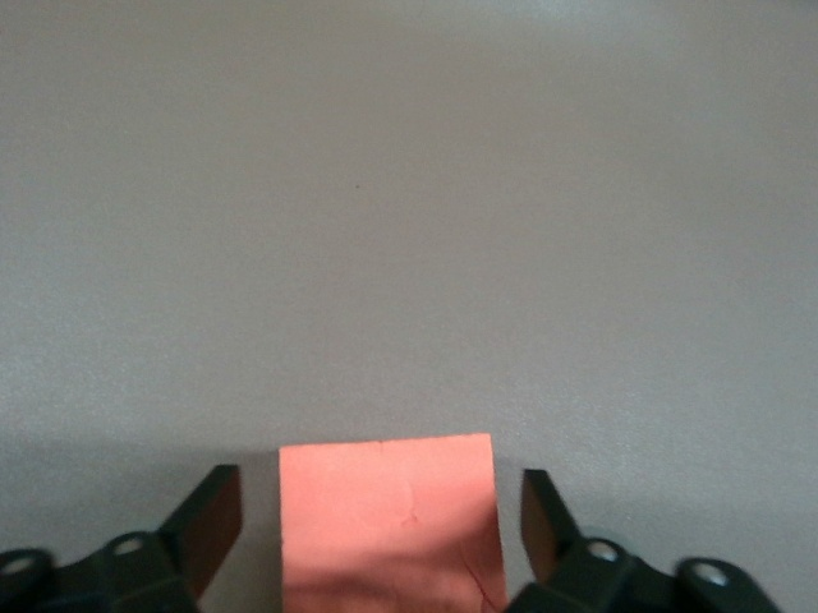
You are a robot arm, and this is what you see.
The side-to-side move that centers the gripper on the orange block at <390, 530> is 0.5 cm right.
